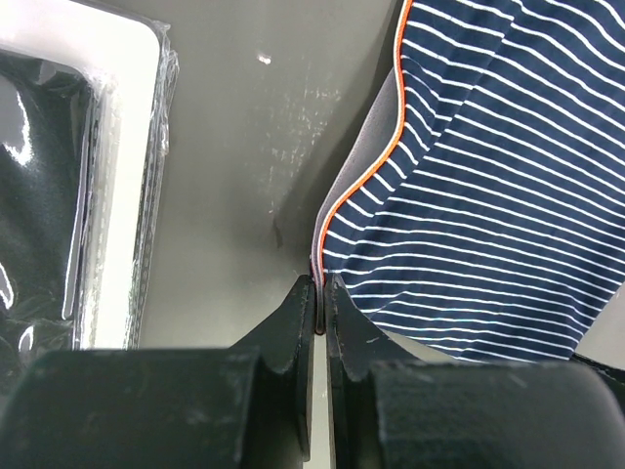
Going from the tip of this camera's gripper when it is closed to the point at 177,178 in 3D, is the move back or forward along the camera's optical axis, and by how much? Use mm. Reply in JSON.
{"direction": "back", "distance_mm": 26}

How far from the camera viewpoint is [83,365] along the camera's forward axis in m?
0.034

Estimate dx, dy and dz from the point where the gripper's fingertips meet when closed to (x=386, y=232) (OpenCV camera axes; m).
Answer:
(0.027, -0.020, 0.008)

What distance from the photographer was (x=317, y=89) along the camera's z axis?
129mm

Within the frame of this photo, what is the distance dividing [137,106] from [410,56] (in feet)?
0.304

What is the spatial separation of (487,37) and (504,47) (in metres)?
0.010

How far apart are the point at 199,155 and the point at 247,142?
1.6cm

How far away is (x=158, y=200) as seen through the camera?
0.405 ft

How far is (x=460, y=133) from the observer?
15.3 cm

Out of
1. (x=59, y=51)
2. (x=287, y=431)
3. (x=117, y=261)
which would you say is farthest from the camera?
(x=117, y=261)

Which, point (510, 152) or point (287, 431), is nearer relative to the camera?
point (287, 431)

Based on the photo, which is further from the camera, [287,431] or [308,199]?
[308,199]

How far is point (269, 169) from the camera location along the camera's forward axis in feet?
0.441

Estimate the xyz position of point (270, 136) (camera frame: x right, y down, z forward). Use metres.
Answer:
(-0.016, -0.034, 0.130)

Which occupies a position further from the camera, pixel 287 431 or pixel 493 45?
pixel 493 45

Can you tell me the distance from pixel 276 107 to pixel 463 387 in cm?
11.2

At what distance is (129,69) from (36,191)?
42 mm

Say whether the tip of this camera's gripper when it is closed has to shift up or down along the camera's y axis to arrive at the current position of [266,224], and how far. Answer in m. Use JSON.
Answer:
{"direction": "up", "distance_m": 0.023}

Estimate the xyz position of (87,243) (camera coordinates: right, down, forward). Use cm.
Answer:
(-6.9, 0.3, 11.4)

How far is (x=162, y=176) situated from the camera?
121 millimetres

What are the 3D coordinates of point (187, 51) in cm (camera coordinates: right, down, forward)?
(-3.8, -5.3, 11.0)

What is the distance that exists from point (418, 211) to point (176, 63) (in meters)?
0.105

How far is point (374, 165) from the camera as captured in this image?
0.139 metres

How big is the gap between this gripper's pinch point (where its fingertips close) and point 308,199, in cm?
3.3

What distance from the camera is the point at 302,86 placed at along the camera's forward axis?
12.7 cm

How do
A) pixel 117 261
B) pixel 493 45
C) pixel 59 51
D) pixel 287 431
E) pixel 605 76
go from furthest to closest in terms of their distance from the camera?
pixel 605 76 → pixel 493 45 → pixel 117 261 → pixel 59 51 → pixel 287 431

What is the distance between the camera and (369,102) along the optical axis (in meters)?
0.139
